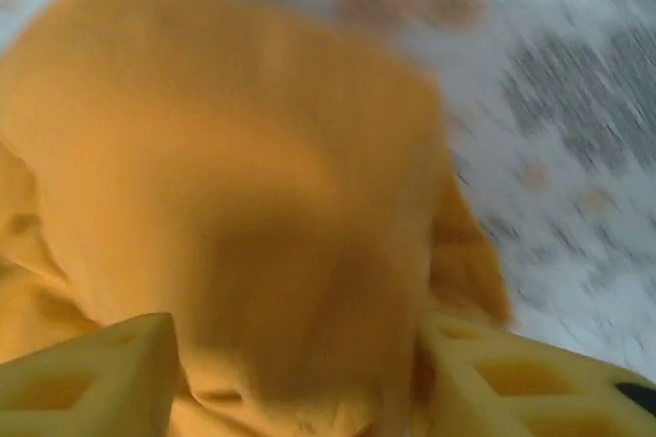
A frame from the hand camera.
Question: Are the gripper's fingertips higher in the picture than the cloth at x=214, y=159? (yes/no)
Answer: no

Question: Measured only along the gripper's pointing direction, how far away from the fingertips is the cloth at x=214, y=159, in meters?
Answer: 0.050 meters

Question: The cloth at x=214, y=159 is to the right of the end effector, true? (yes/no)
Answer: no

